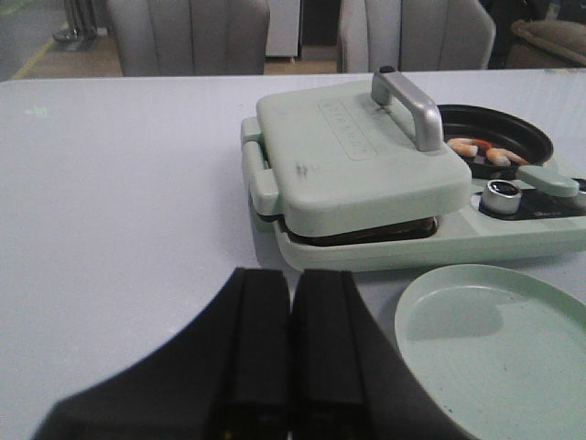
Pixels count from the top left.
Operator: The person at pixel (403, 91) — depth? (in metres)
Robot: I can't see the person here.
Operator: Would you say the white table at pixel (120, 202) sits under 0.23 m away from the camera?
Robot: no
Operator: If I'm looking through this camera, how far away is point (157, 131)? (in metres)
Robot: 0.688 m
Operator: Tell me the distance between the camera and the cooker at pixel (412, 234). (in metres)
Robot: 0.399 m
